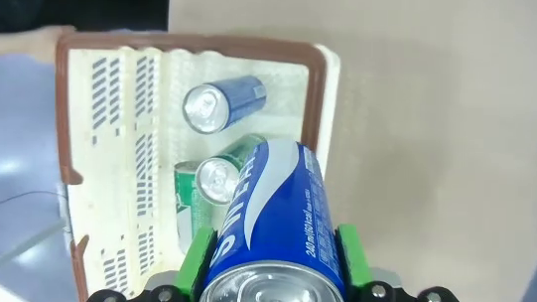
[request] gripper aperture needed for the blue drink can at 215,104? A rough figure will do. Say it as you would aloud.
[reply] five centimetres
[request] Checking: how far is the green can at 217,172 from my camera right now? A rough figure will do. Say it as you would aloud.
[reply] thirty-seven centimetres
[request] Check which of the basket and the blue drink can at 215,104 is farther from the camera.
[reply] the basket
[request] Compute the norm of the vector from the green can at 217,172 to the basket at 122,84. A rough figure will do. Say it as you would aloud.
[reply] sixteen centimetres
